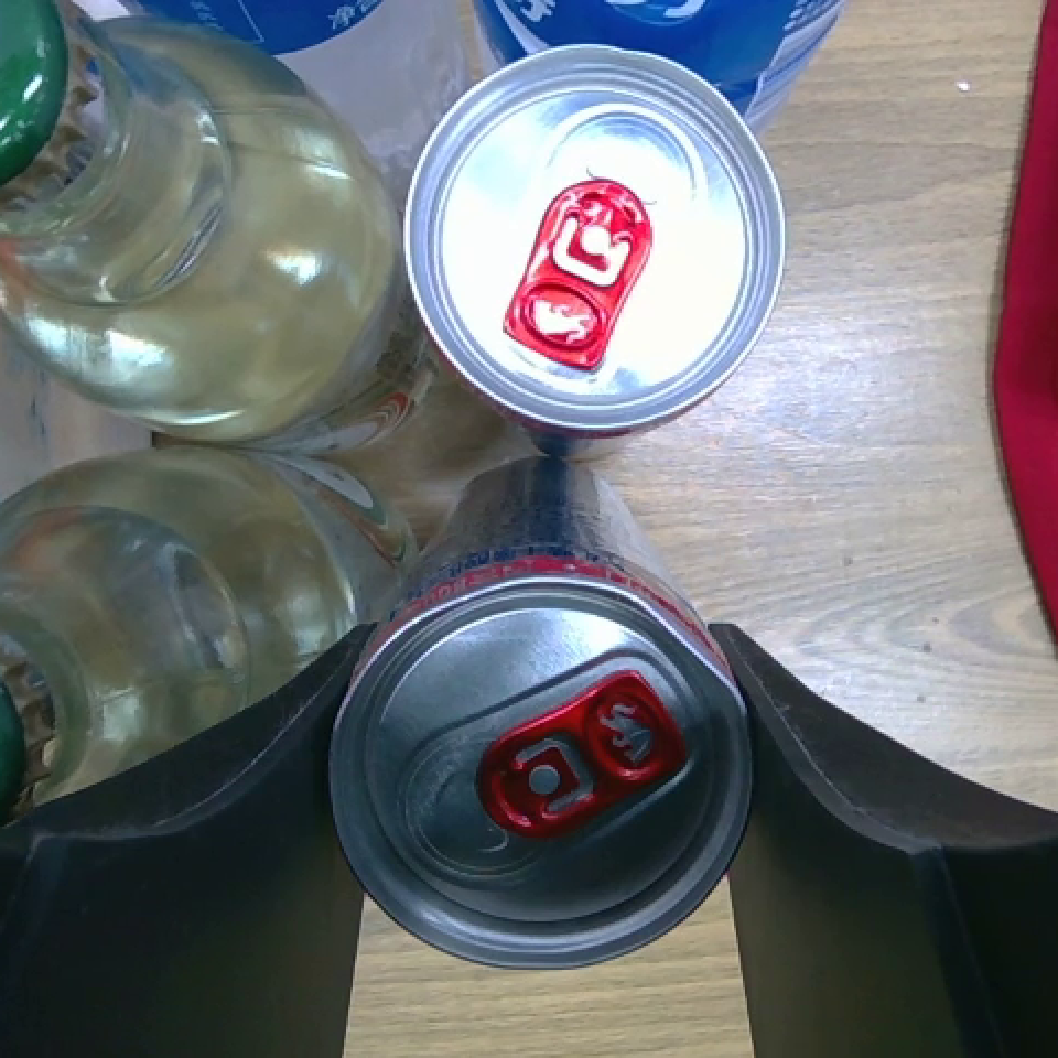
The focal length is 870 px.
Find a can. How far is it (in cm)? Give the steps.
Location: (543, 743)
Edge pixels: (346, 855), (700, 619)
Size in pixels = sqrt((700 - 346)**2 + (855 - 619)**2) = 425 px
Actual size ~ 5.2 cm
Distance = focal length * actual size / size in pixels = 870 * 5.2 / 425 = 10.6 cm
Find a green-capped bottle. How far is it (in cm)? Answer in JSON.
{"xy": [142, 594], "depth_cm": 11.6}
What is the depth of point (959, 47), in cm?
24.8
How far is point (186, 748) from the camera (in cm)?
9.4
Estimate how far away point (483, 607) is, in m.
0.103
